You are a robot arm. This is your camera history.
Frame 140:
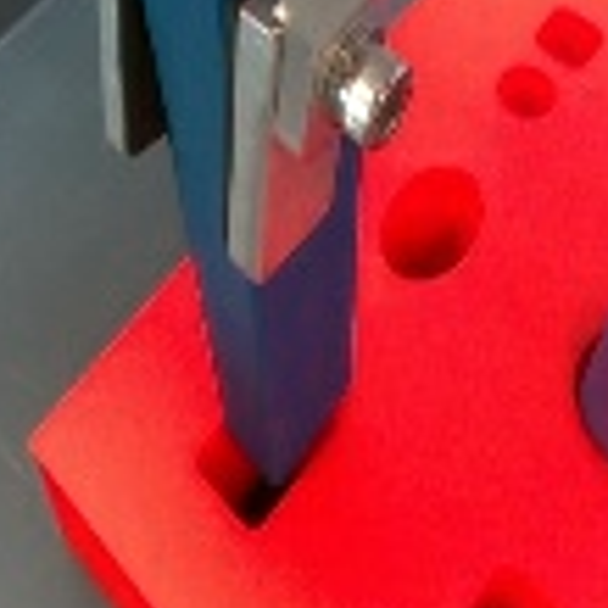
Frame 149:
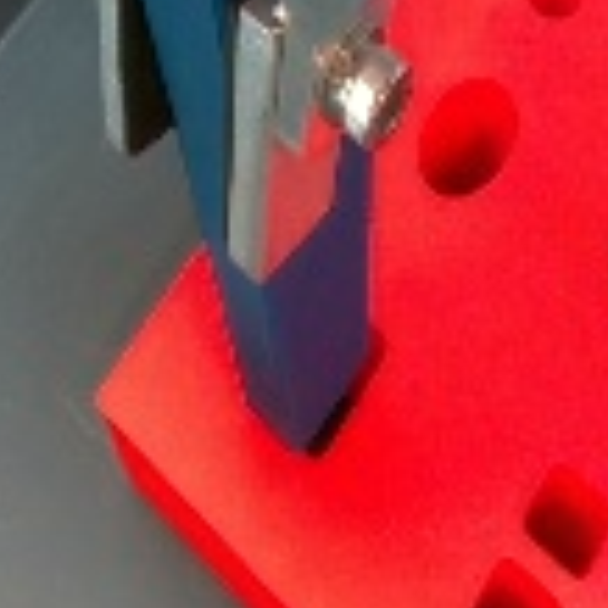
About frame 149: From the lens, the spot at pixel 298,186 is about 6 in away.
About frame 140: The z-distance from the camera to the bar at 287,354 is 8 in.
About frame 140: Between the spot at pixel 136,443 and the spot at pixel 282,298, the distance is 3 in.
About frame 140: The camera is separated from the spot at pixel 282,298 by 7 in.
